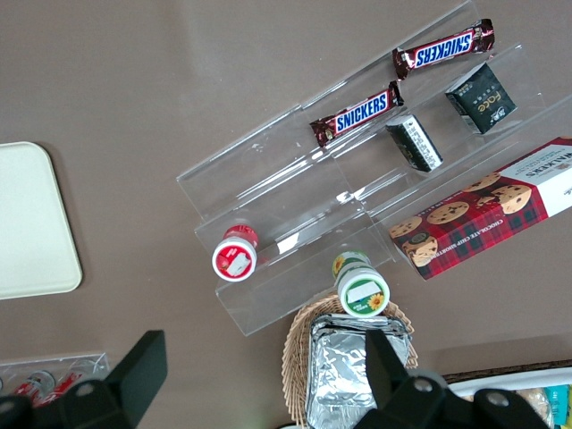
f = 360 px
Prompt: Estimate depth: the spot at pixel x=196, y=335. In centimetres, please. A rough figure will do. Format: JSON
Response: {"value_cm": 63}

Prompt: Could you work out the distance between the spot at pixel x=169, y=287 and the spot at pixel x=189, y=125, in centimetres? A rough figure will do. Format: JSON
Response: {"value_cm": 27}

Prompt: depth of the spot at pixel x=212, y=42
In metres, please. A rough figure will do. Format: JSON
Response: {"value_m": 0.52}

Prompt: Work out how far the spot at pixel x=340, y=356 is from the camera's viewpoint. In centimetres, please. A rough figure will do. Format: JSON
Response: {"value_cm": 56}

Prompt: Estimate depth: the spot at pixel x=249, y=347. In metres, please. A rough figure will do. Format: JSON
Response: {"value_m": 0.64}

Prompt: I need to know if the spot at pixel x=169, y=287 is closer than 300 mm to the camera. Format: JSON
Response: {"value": false}

